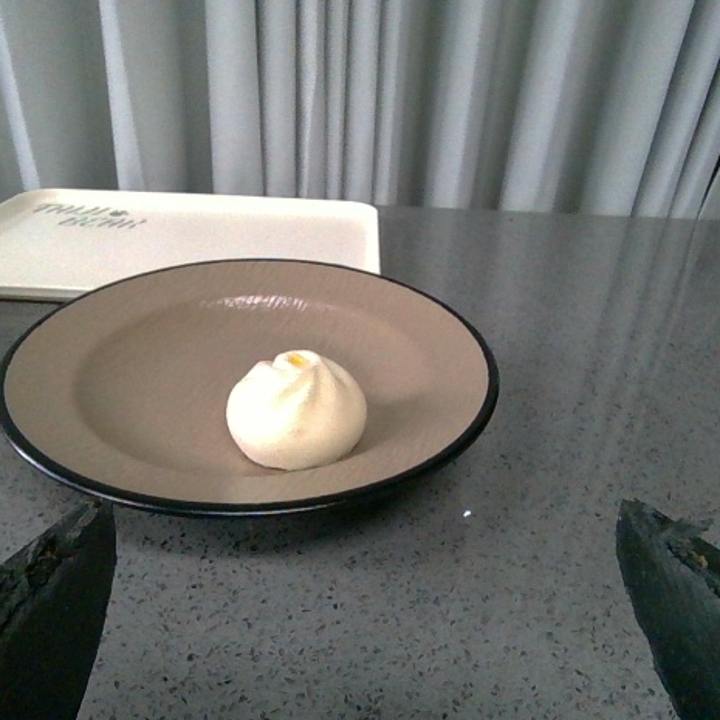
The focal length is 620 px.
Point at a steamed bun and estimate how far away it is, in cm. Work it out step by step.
Pixel: (296, 411)
Edges: (231, 433), (361, 390)
Size in pixels = sqrt((361 - 231)^2 + (433 - 390)^2) = 137 px
Actual size: about 5.6 cm
Distance = focal length * actual size / size in pixels = 620 * 5.6 / 137 = 25.3 cm
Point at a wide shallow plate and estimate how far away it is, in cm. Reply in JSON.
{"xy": [101, 381], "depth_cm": 30.3}
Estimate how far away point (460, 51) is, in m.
0.627
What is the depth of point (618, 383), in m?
0.369
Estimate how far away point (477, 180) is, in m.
0.709
